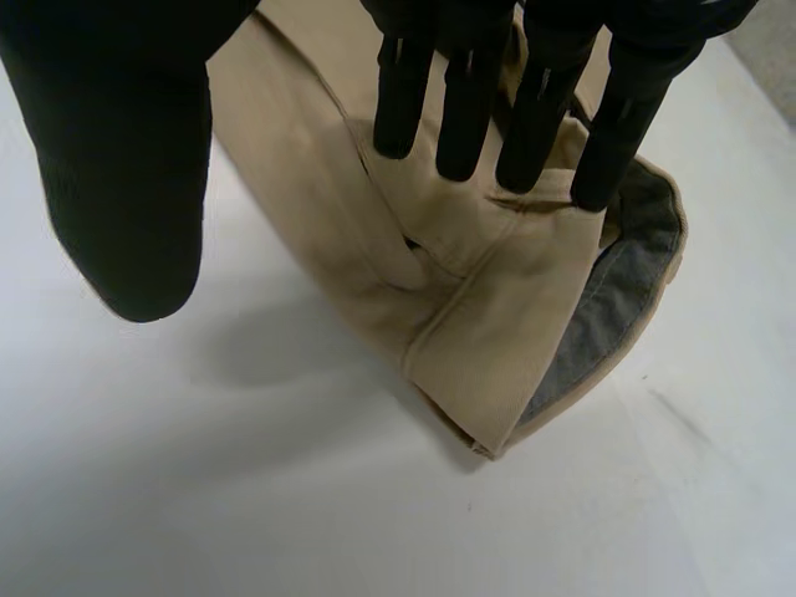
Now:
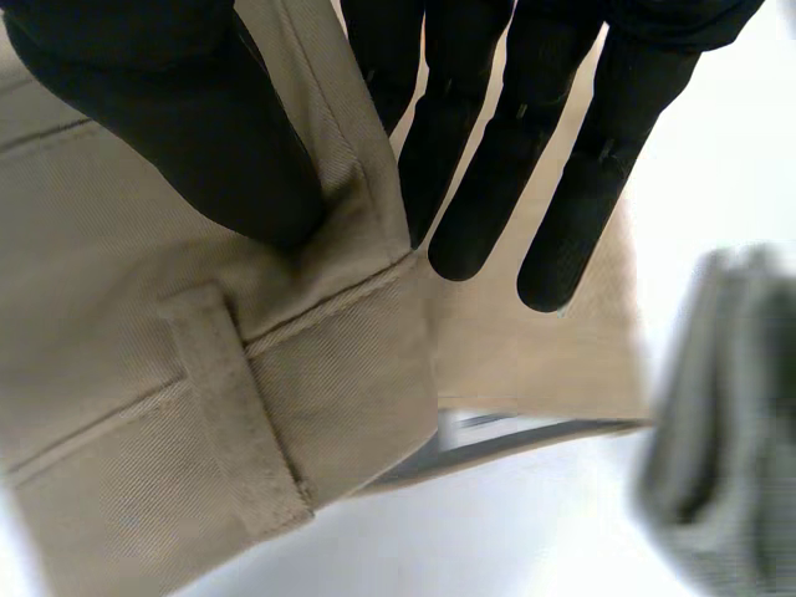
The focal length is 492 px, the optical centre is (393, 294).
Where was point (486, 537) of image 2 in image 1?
out of view
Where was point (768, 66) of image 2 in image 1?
out of view
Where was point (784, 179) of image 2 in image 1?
out of view
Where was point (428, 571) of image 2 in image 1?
out of view
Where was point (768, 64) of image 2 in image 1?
out of view
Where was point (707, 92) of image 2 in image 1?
out of view
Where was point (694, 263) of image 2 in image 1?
out of view
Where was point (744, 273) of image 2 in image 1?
out of view
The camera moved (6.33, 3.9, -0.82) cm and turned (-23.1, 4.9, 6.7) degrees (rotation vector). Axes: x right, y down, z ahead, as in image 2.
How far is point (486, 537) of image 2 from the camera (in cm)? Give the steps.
In image 1: out of view, so can't triangulate
Depth ≈ 25.8 cm
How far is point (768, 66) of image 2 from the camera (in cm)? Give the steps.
In image 1: out of view, so can't triangulate
Depth ≈ 43.2 cm
